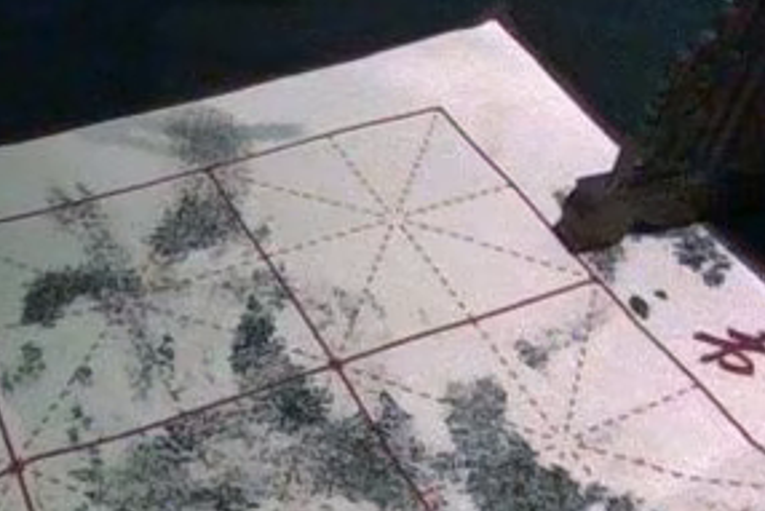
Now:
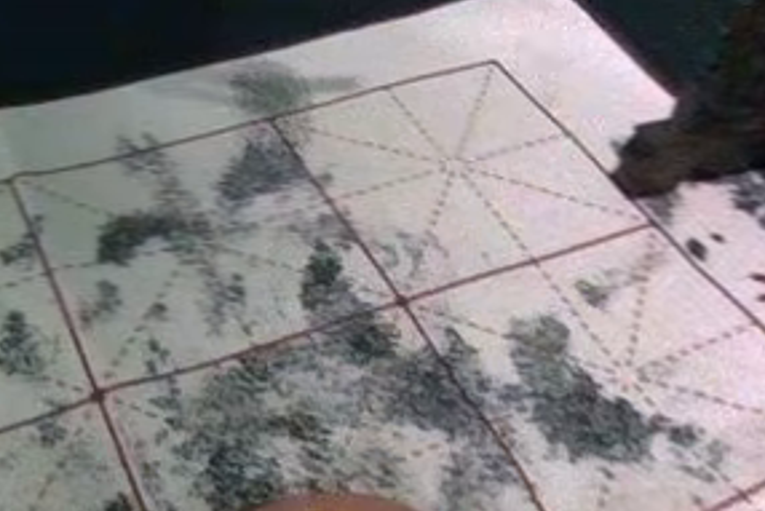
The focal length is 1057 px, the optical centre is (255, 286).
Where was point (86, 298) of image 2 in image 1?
[9, 362]
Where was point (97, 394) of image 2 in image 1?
[16, 465]
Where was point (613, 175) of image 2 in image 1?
[556, 228]
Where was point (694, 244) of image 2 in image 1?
[636, 302]
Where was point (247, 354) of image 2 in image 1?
[174, 421]
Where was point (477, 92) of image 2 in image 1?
[420, 140]
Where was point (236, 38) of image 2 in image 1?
[174, 83]
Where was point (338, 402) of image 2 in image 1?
[265, 473]
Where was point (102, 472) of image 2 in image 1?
out of view
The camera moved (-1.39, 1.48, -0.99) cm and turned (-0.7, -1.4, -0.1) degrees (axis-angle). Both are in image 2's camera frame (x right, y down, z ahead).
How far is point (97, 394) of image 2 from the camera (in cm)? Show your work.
Match in image 1: (16, 465)
Lens distortion: small
With the camera's turn undone = (16, 465) rotated by (0.7, 1.4, 0.1) degrees = (43, 450)
Parallax in y = 450 - 394 = 56 px
Pixels from centre = 450 - 286 = 164 px
Depth = (focal length * move down - pixels from centre * move ahead) / parallax = (1057 * 1.48 - 164 * (-0.99)) / 56 = (1564.36 - (-162.36)) / 56 = 1726.72 / 56 = 30.8 cm
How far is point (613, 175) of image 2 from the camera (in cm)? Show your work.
Match in image 1: (556, 228)
Lens distortion: small
With the camera's turn undone = (556, 228) rotated by (0.7, 1.4, 0.1) degrees = (584, 215)
Parallax in y = 215 - 175 = 40 px
Pixels from centre = 215 - 286 = -71 px
Depth = (focal length * move down - pixels from centre * move ahead) / parallax = (1057 * 1.48 - (-71) * (-0.99)) / 40 = (1564.36 - 70.29) / 40 = 1494.07 / 40 = 37.4 cm
